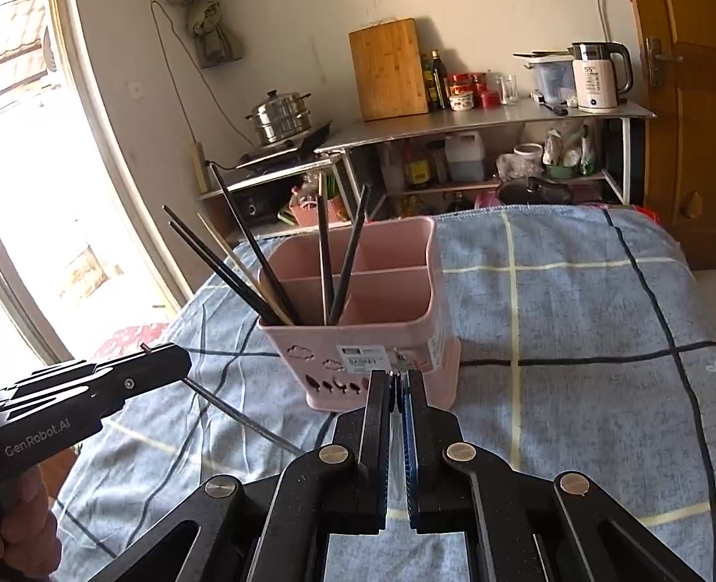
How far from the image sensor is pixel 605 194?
1186 millimetres

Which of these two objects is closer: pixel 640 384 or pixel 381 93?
pixel 640 384

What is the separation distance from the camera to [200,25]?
51.78 inches

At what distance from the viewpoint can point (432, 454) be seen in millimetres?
78

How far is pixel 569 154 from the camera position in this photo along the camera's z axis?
1239 mm

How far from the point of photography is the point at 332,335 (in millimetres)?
273

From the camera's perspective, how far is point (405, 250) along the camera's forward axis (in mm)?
311

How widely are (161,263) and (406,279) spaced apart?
1512 millimetres

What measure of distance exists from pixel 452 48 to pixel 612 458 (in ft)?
5.214

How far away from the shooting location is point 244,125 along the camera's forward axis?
1.737 meters

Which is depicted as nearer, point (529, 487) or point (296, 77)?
point (529, 487)

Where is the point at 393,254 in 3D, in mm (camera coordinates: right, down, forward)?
(31, -32, 318)

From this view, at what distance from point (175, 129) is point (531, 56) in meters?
1.494

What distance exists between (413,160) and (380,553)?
1.516 meters

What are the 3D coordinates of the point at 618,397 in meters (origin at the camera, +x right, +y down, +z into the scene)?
(0.215, 0.091, 0.237)

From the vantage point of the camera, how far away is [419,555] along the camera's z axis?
203 mm

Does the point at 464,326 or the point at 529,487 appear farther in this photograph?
the point at 464,326

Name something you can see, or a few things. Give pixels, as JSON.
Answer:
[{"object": "thin metal chopstick", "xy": [240, 416]}]
